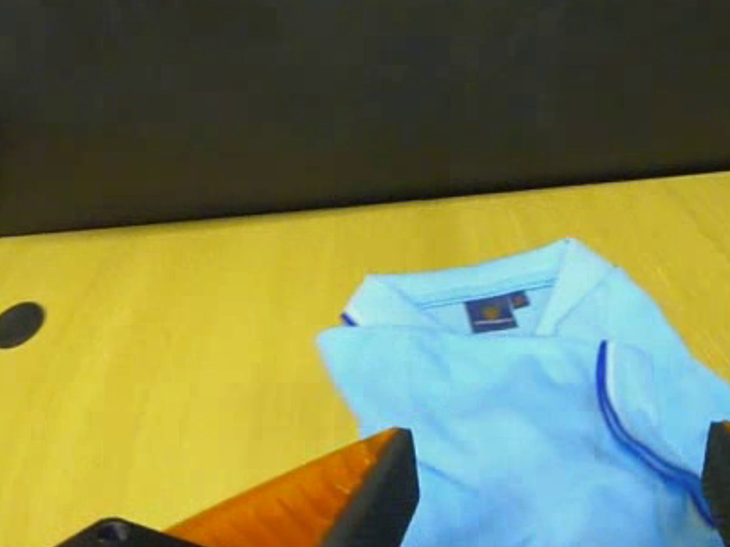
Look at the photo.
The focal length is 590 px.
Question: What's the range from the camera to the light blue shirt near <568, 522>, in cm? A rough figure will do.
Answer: 21 cm

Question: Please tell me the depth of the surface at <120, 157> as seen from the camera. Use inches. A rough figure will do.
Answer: 17 in

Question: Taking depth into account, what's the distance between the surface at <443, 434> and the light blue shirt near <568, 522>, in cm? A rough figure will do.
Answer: 8 cm

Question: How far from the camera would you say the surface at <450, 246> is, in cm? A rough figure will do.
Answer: 40 cm

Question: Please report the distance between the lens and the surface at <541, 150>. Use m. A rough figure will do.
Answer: 0.41 m

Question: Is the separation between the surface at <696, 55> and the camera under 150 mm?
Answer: No

